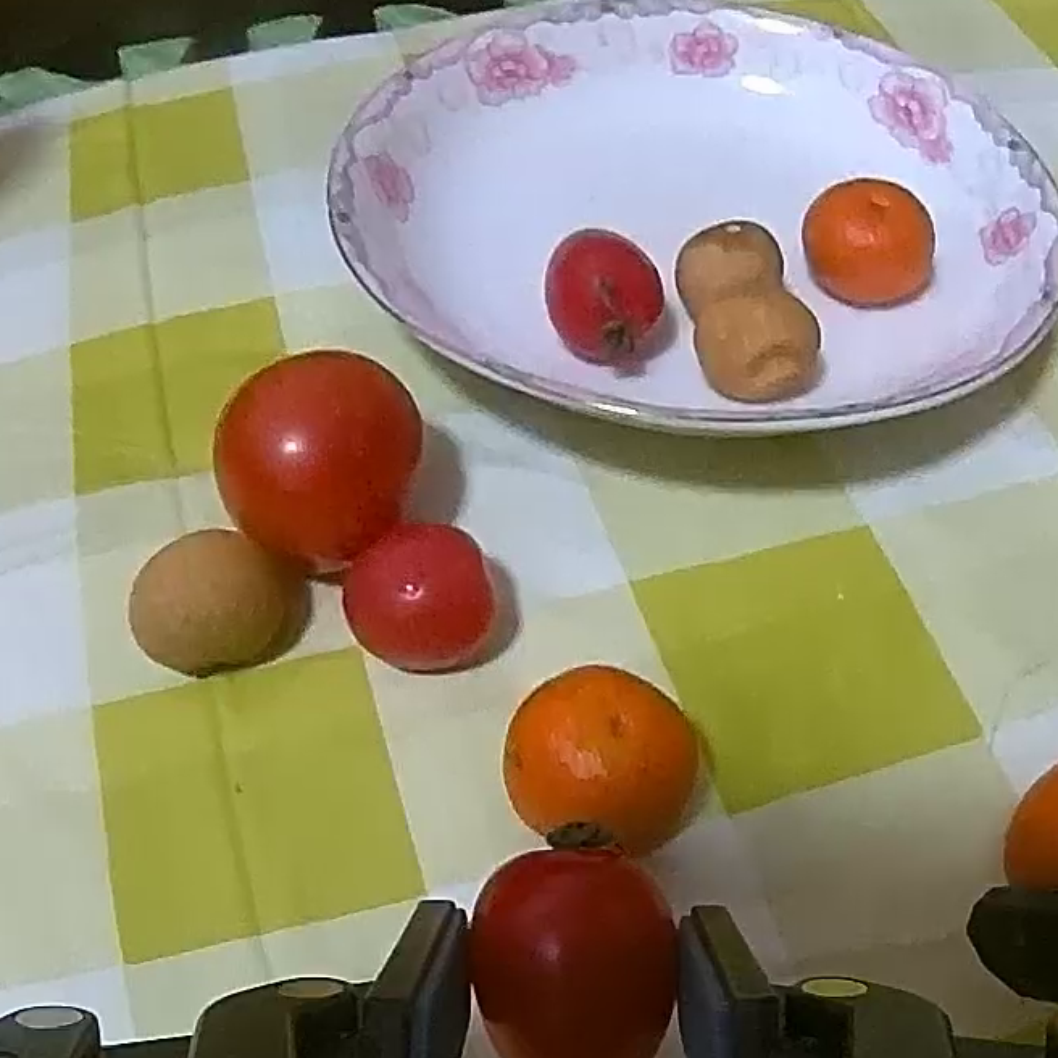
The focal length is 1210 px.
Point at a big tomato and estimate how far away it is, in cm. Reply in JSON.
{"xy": [316, 457], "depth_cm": 22.0}
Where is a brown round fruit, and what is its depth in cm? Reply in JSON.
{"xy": [208, 602], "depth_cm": 21.7}
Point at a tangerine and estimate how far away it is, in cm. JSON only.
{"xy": [599, 758], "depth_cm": 19.8}
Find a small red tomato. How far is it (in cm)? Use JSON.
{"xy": [571, 968], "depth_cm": 14.1}
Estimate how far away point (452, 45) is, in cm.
30.9
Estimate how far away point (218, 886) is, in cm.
20.6
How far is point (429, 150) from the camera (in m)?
0.30
